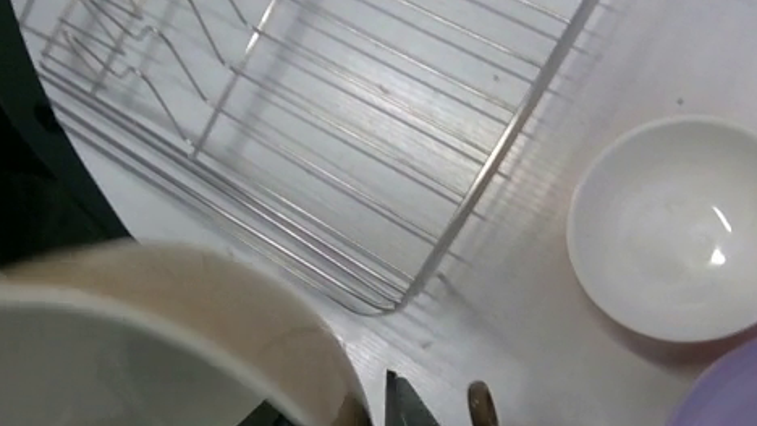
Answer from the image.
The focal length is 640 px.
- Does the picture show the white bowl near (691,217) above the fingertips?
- Yes.
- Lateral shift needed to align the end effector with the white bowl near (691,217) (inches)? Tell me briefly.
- 7.7 in right, approximately.
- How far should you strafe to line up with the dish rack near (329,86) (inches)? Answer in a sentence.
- It comes to 1.0 in left.
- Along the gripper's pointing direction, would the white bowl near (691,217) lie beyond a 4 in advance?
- Yes.
